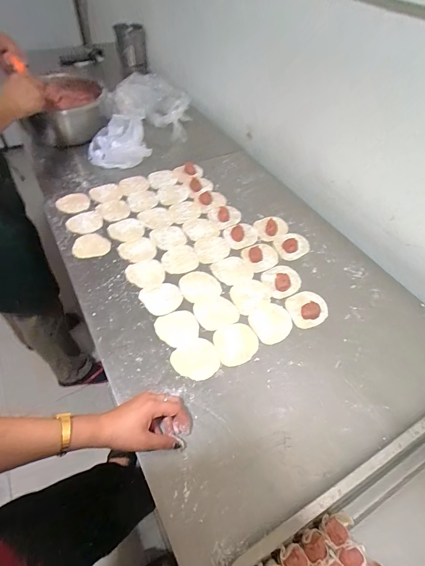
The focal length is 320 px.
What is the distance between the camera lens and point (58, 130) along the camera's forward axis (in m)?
0.98

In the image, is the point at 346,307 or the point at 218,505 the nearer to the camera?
the point at 218,505

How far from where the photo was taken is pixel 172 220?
2.514ft

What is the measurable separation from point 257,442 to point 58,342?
2.931 feet

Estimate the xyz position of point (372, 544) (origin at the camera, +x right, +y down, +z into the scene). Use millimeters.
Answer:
(200, 328, 397)

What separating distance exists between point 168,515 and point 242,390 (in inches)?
7.66

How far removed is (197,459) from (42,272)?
0.74 m

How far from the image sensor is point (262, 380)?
0.52 meters

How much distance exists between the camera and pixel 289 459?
1.492 ft

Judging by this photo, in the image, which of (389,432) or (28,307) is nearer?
(389,432)

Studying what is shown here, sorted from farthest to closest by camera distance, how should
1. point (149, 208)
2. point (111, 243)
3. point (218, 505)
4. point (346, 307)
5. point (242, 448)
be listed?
point (149, 208) → point (111, 243) → point (346, 307) → point (242, 448) → point (218, 505)

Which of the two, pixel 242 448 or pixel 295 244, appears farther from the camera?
pixel 295 244

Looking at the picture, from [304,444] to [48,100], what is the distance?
3.403ft

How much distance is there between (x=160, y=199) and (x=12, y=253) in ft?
1.51

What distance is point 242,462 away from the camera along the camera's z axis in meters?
0.45

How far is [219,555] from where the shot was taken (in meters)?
0.39

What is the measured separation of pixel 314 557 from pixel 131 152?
2.970 feet

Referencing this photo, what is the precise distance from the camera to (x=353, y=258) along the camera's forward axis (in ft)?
2.32

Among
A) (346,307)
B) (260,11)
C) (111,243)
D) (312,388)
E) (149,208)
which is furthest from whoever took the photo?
(260,11)

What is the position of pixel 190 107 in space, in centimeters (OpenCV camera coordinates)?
(-6.9, -55.2, 99.6)

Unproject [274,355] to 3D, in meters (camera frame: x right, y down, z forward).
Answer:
(0.108, 0.127, 0.552)

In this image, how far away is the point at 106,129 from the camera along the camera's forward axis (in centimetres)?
88.6

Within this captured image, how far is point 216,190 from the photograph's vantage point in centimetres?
84.5
